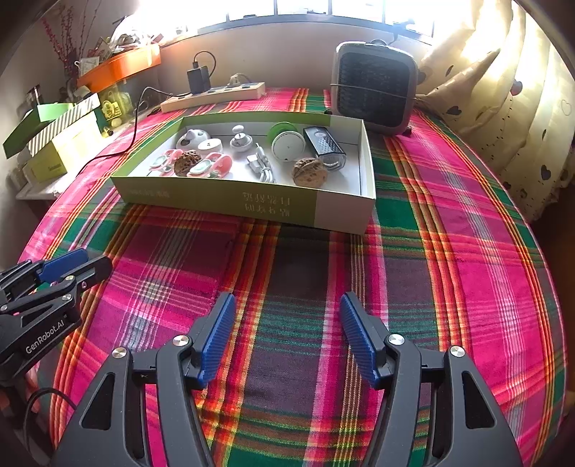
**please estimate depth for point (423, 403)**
8 centimeters.

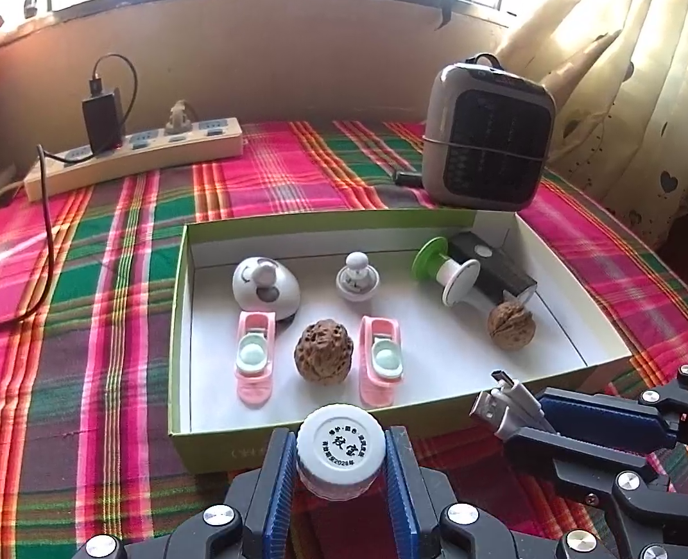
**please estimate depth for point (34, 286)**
22 centimeters.

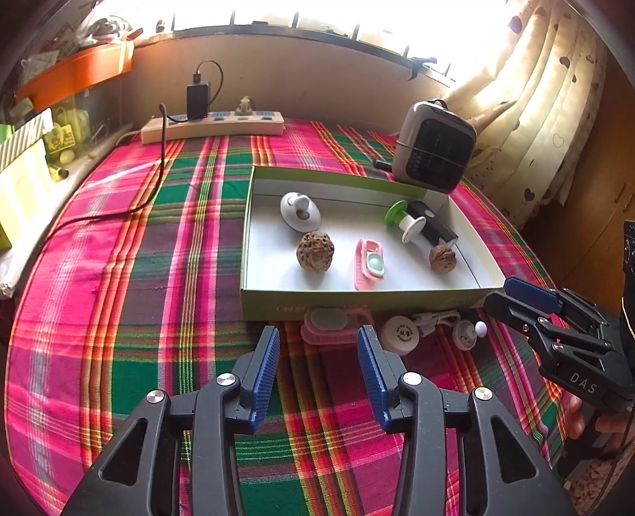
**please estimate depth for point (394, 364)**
9 centimeters.

